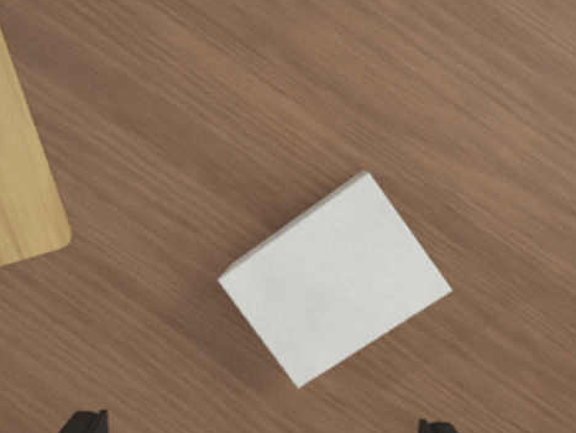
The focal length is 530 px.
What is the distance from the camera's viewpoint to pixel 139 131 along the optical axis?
0.312 meters

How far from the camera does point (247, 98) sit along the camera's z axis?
0.304 m

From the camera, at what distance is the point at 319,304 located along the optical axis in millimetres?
274

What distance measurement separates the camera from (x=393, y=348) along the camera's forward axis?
31.5 centimetres

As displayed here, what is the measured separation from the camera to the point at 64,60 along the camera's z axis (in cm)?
31.1

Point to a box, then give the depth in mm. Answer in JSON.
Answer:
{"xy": [333, 280], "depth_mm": 271}

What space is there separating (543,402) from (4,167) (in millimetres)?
352

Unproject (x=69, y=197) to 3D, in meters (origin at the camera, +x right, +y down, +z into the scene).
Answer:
(-0.134, -0.012, 0.320)

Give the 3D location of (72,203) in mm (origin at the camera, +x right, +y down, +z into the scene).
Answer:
(-132, -8, 321)

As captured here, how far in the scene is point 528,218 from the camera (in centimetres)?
30.0

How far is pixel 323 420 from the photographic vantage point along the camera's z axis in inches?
12.76

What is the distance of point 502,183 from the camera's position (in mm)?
299
